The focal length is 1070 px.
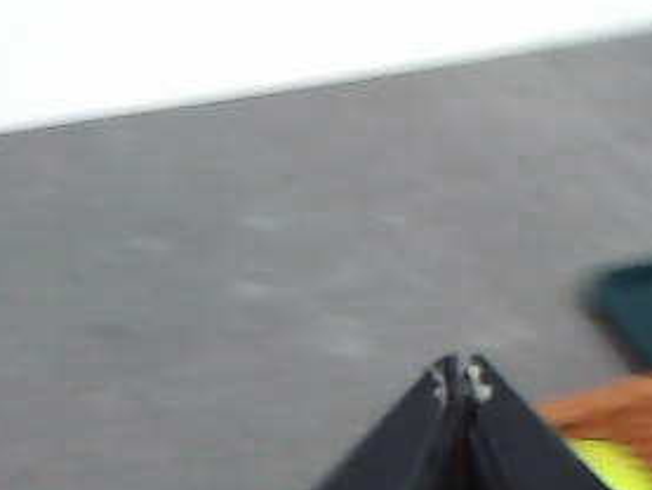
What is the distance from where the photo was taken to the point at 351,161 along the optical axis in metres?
0.707

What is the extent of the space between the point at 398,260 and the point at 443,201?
68mm

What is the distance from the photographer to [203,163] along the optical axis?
2.368 feet

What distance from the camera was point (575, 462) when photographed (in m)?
0.102

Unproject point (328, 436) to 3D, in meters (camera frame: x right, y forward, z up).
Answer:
(0.002, 0.487, -0.085)

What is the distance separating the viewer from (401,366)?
524 millimetres

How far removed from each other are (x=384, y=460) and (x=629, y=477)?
0.858ft

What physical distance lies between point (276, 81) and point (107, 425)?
371mm

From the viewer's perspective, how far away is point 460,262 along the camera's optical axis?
59.5 centimetres

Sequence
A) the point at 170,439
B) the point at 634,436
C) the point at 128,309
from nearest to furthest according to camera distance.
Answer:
the point at 634,436 < the point at 170,439 < the point at 128,309

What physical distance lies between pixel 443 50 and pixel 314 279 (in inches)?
12.29

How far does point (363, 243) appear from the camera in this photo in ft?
2.038

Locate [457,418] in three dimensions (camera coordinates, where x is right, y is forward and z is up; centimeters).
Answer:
(1.4, 11.3, -1.8)

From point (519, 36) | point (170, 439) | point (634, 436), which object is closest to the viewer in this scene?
point (634, 436)

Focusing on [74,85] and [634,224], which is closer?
[634,224]

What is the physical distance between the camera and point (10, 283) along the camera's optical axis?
61.9cm

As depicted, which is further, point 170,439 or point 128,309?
point 128,309

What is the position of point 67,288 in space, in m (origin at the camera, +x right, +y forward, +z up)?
(-0.139, 0.609, -0.023)

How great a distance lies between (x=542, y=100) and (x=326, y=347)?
0.310 m

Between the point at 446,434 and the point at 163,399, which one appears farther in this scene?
the point at 163,399

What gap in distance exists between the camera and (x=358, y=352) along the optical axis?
0.536 meters

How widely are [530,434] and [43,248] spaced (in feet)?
1.872

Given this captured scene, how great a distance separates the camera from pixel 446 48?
0.835 metres
